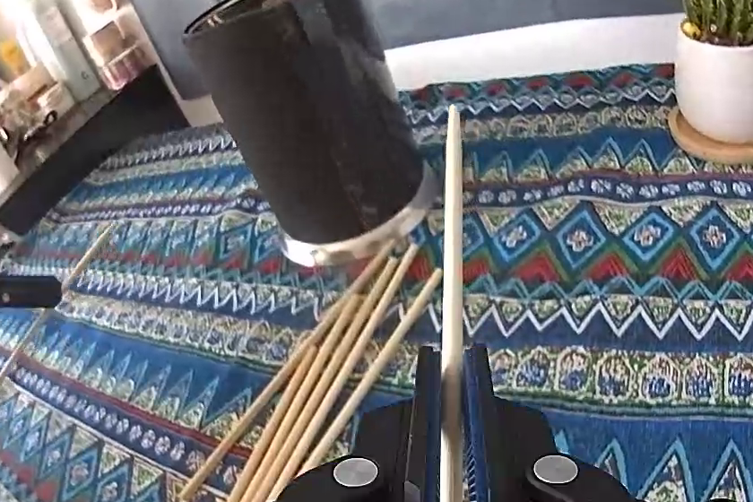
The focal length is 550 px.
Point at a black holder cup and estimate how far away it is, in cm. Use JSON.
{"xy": [294, 69], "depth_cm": 27.2}
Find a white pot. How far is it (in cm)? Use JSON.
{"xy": [732, 93], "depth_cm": 27.5}
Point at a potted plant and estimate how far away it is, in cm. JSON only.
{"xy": [732, 49], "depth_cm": 25.9}
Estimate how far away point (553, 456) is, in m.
0.08
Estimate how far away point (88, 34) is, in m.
0.72
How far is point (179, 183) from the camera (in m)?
0.52
